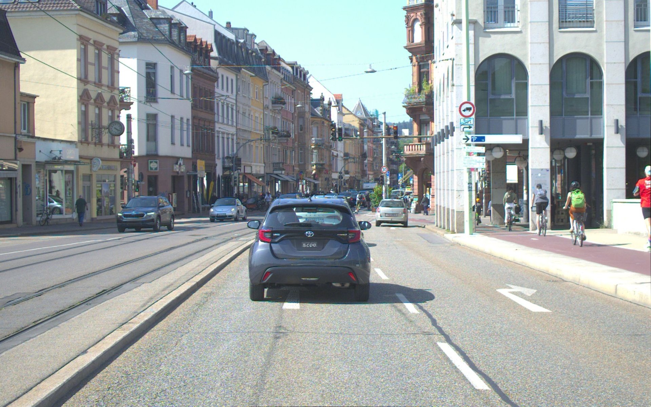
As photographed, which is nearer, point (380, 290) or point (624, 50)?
point (380, 290)

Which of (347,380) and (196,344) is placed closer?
(347,380)

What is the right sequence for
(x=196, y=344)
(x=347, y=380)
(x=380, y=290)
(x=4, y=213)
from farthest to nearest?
(x=4, y=213)
(x=380, y=290)
(x=196, y=344)
(x=347, y=380)

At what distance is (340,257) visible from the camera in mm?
16054

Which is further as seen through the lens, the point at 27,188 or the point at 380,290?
the point at 27,188

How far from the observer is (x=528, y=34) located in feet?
145

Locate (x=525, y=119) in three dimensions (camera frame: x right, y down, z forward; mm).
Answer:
(7741, -3037, 44527)

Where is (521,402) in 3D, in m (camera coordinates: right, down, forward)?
(1.49, 1.51, 8.72)

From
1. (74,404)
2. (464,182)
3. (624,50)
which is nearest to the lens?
(74,404)

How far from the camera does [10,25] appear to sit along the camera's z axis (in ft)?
184

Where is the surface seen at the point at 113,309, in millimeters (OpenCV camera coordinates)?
(-2652, 1387, 14672)

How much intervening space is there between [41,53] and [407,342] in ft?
189

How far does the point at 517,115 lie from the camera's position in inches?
1755

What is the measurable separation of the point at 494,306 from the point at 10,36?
43.8 metres

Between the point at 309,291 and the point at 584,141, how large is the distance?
36098mm

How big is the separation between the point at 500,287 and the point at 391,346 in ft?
26.1

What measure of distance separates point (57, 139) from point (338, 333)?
166 ft

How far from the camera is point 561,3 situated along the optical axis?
145 feet

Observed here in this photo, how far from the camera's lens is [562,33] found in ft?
145

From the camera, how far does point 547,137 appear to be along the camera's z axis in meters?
44.3

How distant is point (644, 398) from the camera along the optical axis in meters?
8.95

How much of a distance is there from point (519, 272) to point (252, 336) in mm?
11555

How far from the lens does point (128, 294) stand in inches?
665
